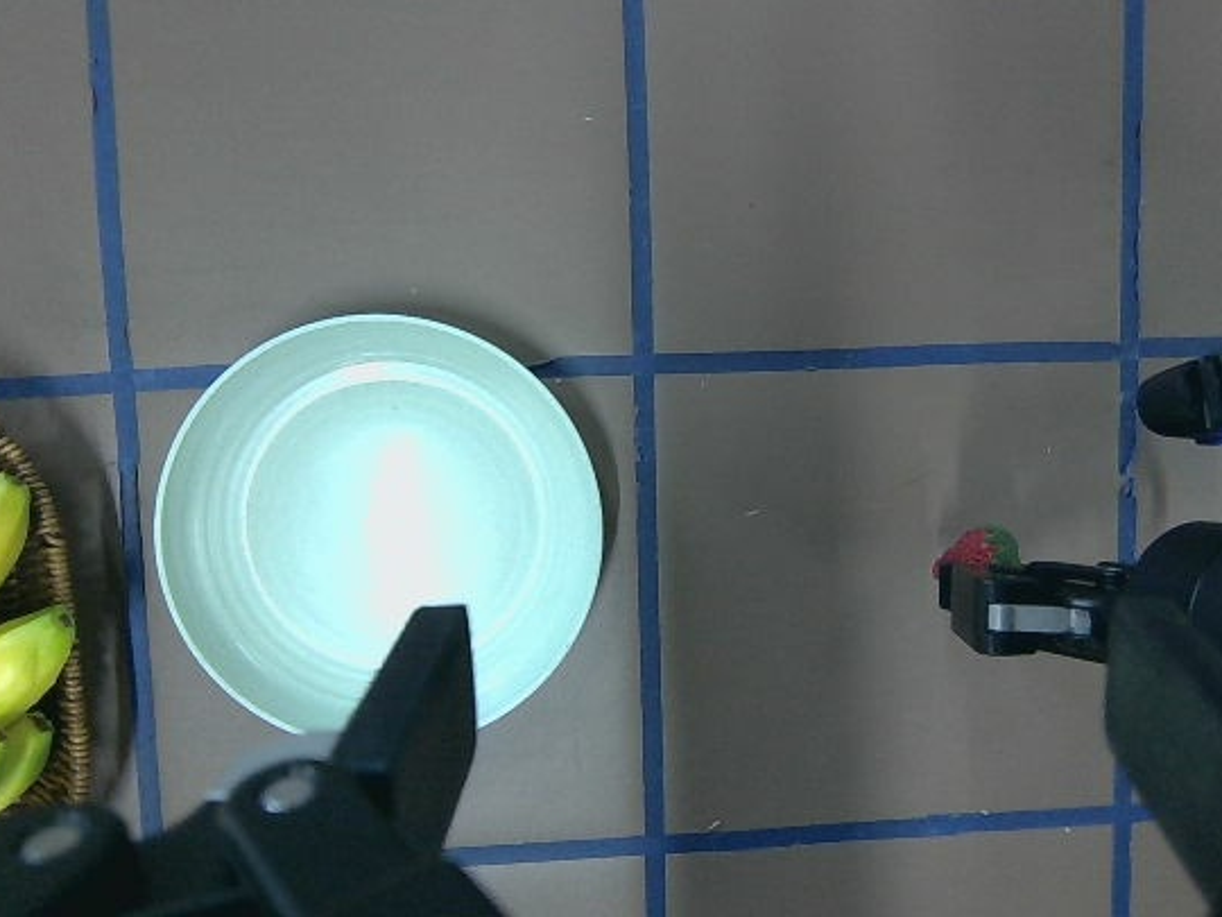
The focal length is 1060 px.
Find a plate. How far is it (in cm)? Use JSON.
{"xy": [374, 465], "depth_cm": 49.1}
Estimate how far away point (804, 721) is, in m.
0.52
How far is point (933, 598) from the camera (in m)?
0.52
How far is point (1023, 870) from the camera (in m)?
0.54
